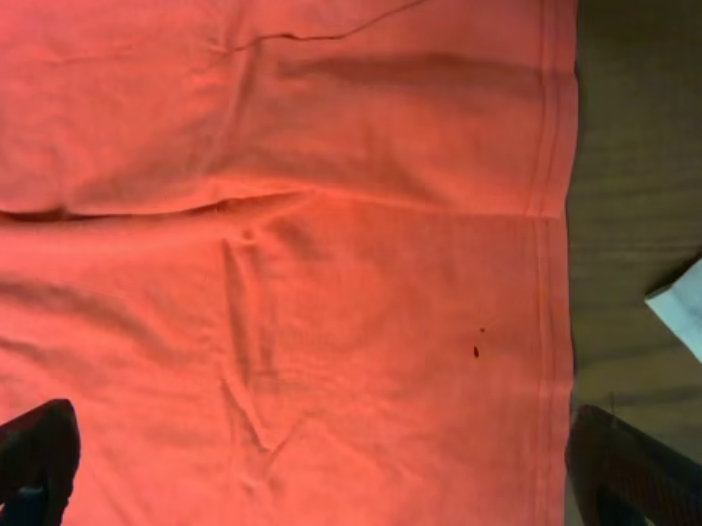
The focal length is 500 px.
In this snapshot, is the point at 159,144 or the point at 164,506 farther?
the point at 164,506

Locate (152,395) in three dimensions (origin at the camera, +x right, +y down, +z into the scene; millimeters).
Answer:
(-117, 77, 284)

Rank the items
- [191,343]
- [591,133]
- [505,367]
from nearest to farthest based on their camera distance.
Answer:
1. [591,133]
2. [505,367]
3. [191,343]

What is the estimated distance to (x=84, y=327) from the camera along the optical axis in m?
0.284

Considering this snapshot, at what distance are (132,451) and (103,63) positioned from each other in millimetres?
224

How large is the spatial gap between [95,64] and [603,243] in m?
0.274

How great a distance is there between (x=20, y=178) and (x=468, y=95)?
0.828 ft

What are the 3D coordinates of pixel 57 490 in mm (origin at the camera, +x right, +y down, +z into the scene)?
(-53, 41, 87)

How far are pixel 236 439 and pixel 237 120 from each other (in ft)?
0.579

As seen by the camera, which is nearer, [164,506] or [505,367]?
[505,367]

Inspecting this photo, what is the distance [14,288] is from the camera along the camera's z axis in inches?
11.35

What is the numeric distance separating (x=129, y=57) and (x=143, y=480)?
0.802 ft

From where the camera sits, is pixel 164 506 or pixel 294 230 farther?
pixel 164 506

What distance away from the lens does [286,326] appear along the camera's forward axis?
264 mm

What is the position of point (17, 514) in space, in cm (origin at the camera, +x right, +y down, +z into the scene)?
(-5.6, 4.2, 7.9)

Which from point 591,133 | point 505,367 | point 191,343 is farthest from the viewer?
point 191,343

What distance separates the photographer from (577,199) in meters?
0.233

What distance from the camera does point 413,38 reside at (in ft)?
0.762

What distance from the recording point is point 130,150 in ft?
0.864

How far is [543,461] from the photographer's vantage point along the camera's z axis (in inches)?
9.99

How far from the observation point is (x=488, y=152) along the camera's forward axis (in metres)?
0.235

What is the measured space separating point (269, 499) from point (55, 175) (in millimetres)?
222

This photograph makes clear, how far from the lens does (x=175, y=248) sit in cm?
26.8
